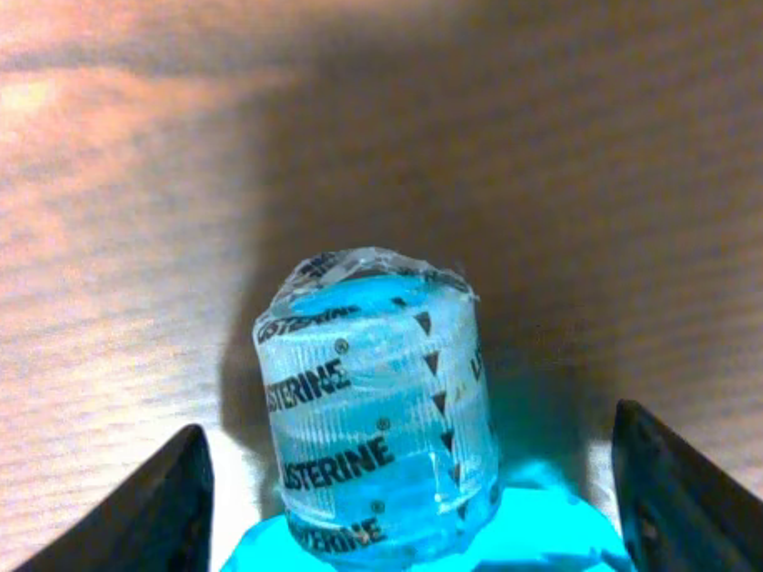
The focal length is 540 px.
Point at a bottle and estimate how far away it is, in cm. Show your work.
Position in the image: (410, 506)
Endpoints: (271, 425), (487, 394)
Apparent span = sqrt((487 - 271)**2 + (425 - 394)**2) = 218 px
Real span ~ 3.2 cm
Depth = focal length * real span / apparent span = 540 * 3.2 / 218 = 7.9 cm
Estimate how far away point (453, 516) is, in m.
0.075
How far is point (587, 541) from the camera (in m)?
0.085
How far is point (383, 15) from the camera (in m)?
0.090
